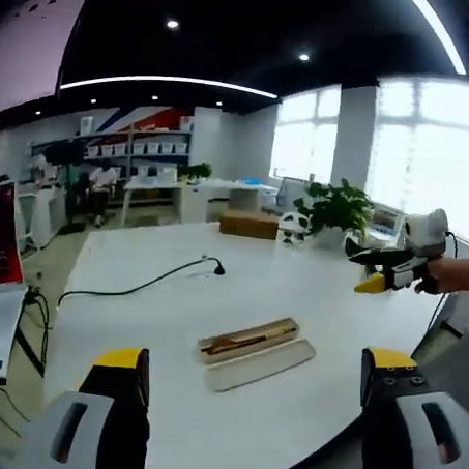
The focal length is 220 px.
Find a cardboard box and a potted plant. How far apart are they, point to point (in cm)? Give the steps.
Cardboard box: at (256, 225), depth: about 111.0 cm
Potted plant: at (341, 209), depth: about 104.3 cm
Difference across the image: about 43.3 cm
Depth difference = 111.0 - 104.3 = 6.7 cm
Total distance = sqrt(difference across the image^2 + depth difference^2) = sqrt(43.3^2 + 6.7^2) = 43.8 cm
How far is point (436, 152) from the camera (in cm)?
170.3
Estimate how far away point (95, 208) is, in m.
3.384
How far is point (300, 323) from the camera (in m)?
0.544
